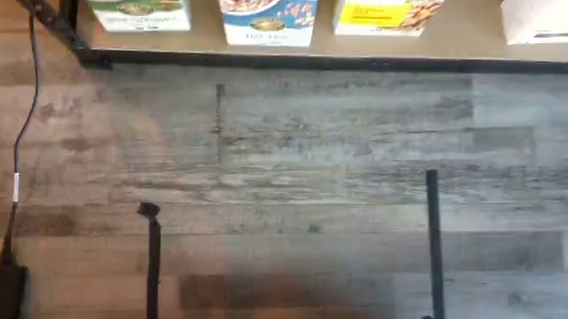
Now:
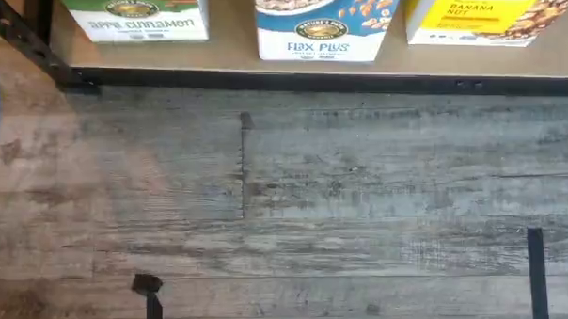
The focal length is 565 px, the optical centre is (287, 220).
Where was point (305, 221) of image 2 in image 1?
[264, 164]
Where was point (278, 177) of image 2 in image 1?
[244, 132]
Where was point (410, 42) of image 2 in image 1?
[335, 33]
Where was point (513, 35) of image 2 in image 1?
[406, 28]
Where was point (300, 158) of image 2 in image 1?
[260, 118]
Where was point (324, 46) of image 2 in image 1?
[272, 36]
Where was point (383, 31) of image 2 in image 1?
[311, 26]
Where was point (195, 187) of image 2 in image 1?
[183, 139]
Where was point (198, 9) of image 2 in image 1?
[183, 10]
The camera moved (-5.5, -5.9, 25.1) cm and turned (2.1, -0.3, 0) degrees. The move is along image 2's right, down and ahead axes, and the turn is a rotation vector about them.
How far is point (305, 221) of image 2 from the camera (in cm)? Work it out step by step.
Match in image 1: (264, 164)
Lens distortion: small
With the camera's turn undone = (264, 164) rotated by (-2.1, 0.3, 0) degrees = (267, 185)
Disparity in x = 267 - 305 = -38 px
Pixels from centre = 267 - 287 = -20 px
Depth = (focal length · move right - pixels from centre · move ahead) / disparity = (565 · (-5.5) - (-20) · 25.1) / (-38) = (-3107.5 - (-502)) / (-38) = -2605.5 / (-38) = 68.6 cm
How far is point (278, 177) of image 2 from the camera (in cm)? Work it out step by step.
Match in image 1: (244, 132)
Lens distortion: small
With the camera's turn undone = (244, 132) rotated by (-2.1, 0.3, 0) degrees = (247, 153)
Disparity in x = 247 - 278 = -31 px
Pixels from centre = 247 - 287 = -40 px
Depth = (focal length · move right - pixels from centre · move ahead) / disparity = (565 · (-5.5) - (-40) · 25.1) / (-31) = (-3107.5 - (-1004)) / (-31) = -2103.5 / (-31) = 67.9 cm
